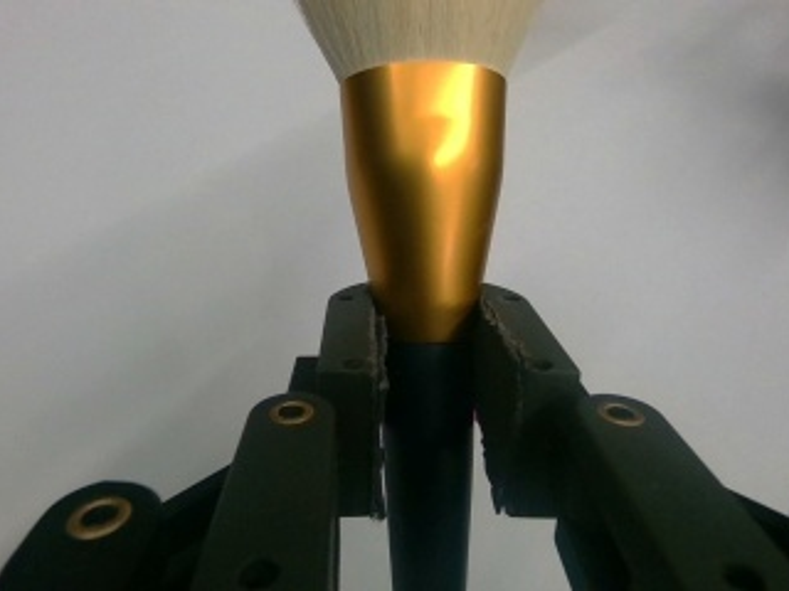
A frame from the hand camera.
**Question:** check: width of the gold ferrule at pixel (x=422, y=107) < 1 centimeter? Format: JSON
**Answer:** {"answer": false}

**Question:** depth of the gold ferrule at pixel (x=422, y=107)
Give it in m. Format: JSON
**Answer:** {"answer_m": 0.08}

